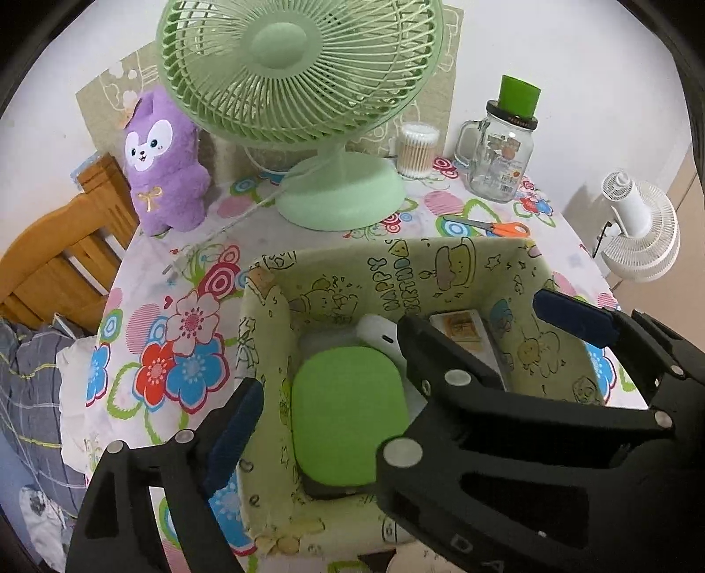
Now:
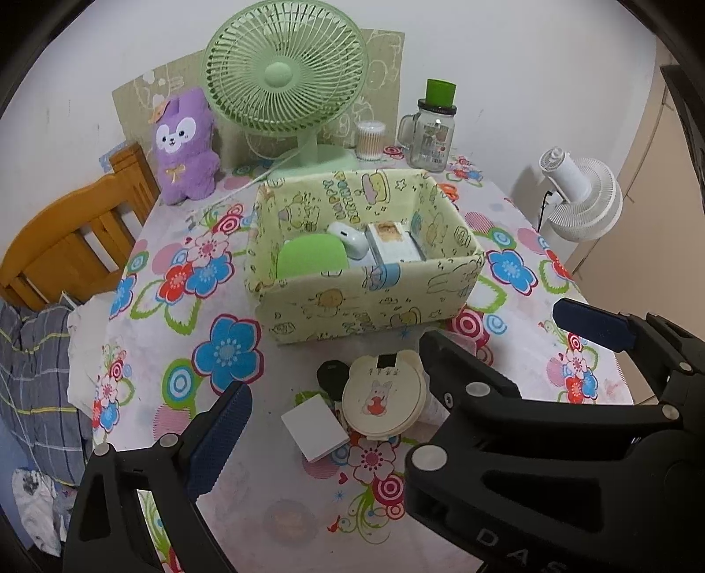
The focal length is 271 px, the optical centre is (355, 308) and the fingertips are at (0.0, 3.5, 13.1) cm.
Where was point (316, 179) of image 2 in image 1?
[353, 254]
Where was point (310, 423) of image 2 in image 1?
out of view
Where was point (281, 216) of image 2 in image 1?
[293, 306]
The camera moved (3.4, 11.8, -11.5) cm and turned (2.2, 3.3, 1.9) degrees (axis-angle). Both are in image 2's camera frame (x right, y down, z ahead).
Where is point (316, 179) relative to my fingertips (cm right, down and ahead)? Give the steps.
Match in image 1: (353, 254)
Lens distortion: too large to triangulate
Depth ≈ 27.4 cm
Right of the camera ≈ -4.4 cm
Down from the camera ≈ -14.2 cm
From the fingertips = (right, down, depth) - fingertips = (-4.4, -14.2, 27.4) - (0.0, 3.5, 13.1) = (-4.4, -17.7, 14.3) cm
Would the fingertips close on that exact spot? no
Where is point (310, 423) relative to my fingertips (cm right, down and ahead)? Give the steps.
Match in image 1: out of view, so can't triangulate
Depth ≈ 20.3 cm
Right of the camera ≈ -3.7 cm
Down from the camera ≈ 9.3 cm
From the fingertips = (right, down, depth) - fingertips = (-3.7, 9.3, 20.3) - (0.0, 3.5, 13.1) = (-3.7, 5.8, 7.2) cm
Would the fingertips close on that exact spot? no
